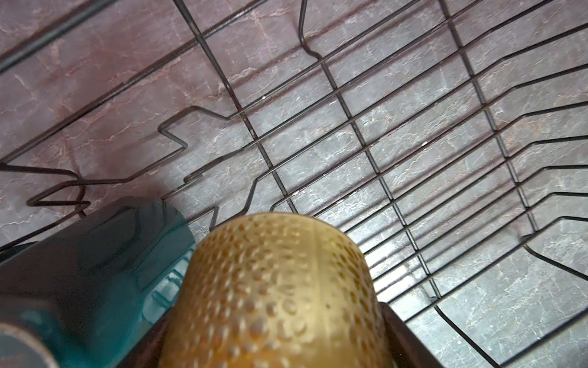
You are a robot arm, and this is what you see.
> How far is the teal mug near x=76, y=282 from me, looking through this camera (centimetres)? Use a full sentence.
The depth of the teal mug near x=76, y=282 is 10.0 centimetres.
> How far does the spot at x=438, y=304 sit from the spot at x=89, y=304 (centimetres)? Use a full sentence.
A straight line from the spot at x=89, y=304 to the spot at x=438, y=304 would be 30.2 centimetres long.
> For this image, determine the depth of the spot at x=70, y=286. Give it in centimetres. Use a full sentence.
The camera depth at the spot at x=70, y=286 is 9.7 centimetres.
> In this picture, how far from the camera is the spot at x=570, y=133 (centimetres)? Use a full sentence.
The spot at x=570, y=133 lies at roughly 27.1 centimetres from the camera.
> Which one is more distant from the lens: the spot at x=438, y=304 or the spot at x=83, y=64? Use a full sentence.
Of the spot at x=438, y=304 and the spot at x=83, y=64, the camera is farther from the spot at x=438, y=304.
